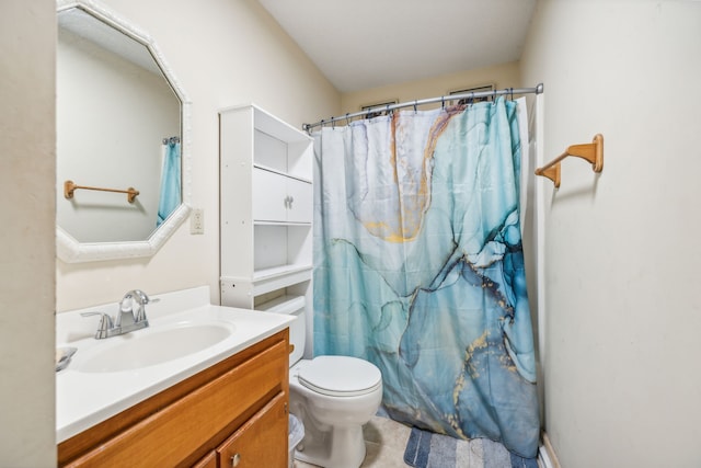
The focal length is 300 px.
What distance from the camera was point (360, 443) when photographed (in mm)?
1520

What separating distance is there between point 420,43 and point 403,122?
26.7 inches

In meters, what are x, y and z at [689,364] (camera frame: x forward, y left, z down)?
(0.60, -0.68, 0.26)

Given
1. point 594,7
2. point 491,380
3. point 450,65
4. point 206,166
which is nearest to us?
point 594,7

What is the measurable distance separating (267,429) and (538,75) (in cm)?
213

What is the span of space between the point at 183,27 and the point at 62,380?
1329 millimetres

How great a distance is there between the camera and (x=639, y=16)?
76 centimetres

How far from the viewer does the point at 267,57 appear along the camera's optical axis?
1.77m

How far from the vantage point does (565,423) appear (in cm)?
129

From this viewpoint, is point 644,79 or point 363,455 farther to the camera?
point 363,455

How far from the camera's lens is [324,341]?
1.98 metres

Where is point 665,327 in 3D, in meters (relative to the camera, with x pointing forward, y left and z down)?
(0.67, -0.70, 0.21)

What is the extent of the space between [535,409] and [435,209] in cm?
116

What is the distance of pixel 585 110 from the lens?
1073 millimetres

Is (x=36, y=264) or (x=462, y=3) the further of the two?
(x=462, y=3)

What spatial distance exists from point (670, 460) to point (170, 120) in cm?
180

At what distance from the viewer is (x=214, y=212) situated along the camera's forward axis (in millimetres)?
1398

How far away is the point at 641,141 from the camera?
75 cm

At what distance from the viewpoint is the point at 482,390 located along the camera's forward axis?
1662 mm

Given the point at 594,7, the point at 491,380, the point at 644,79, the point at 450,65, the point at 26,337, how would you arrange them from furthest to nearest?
the point at 450,65, the point at 491,380, the point at 594,7, the point at 644,79, the point at 26,337

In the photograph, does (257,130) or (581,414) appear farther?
(257,130)

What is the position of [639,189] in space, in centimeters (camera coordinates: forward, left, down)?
(76, -73, -11)

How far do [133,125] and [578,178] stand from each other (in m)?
1.66
